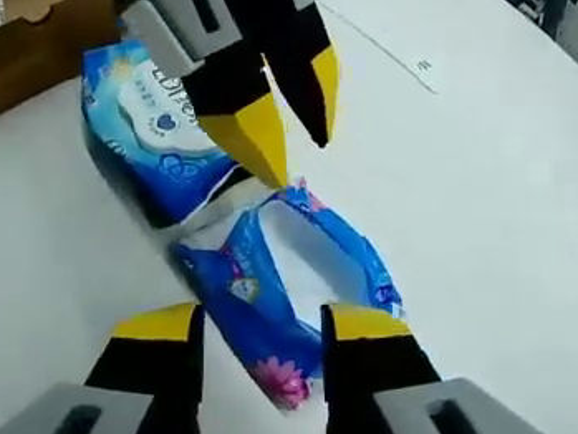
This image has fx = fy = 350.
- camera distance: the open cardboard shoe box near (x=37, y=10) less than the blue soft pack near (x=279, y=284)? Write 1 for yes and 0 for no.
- 0
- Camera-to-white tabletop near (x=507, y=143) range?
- About 36.8 cm.
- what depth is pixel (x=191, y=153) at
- About 24.0 cm.
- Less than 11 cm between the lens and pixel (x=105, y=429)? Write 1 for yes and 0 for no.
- 1
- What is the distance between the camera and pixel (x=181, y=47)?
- About 9.5 cm.
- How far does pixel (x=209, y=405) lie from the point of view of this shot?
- About 19.8 cm.
